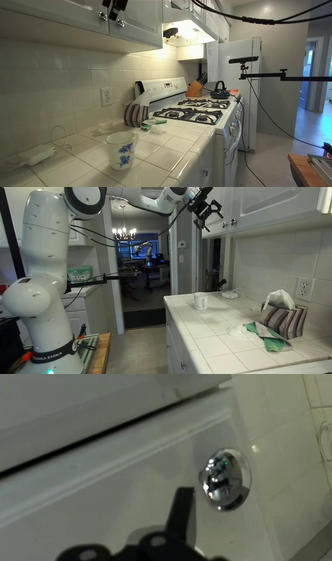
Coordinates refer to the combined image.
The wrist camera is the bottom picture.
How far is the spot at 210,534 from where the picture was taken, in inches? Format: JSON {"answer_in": 8.0}
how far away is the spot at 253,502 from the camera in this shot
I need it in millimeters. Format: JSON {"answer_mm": 222}
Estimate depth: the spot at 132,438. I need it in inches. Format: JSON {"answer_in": 7.2}
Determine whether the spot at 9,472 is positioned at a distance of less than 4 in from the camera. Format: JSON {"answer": false}
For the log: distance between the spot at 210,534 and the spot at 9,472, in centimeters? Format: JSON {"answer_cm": 9.8}
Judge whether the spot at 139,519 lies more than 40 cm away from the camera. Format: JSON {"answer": false}
